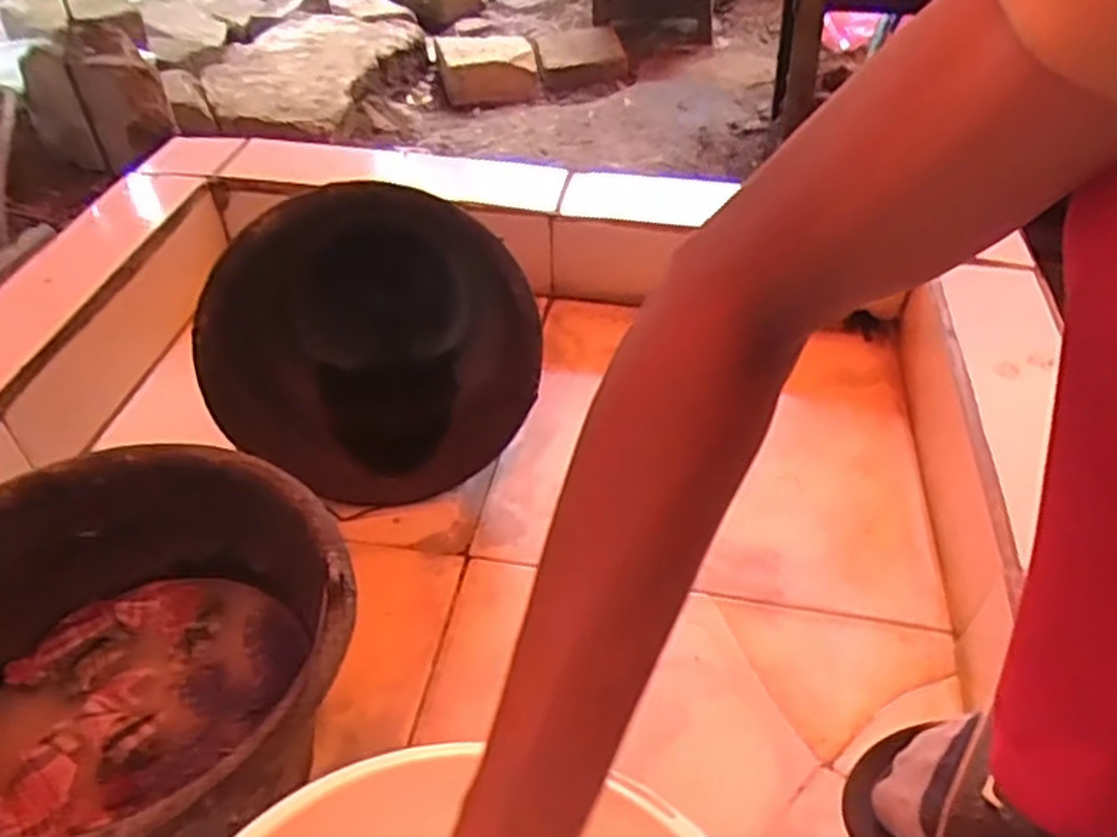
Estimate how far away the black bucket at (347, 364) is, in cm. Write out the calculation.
Endpoints: (192, 345), (542, 345)
Real size ≈ 30.0 cm
Size in pixels = 542 - 192 = 350 px
Focal length ≈ 860 px
Distance = focal length · real size / size in pixels = 860 · 30.0 / 350 = 73.7 cm
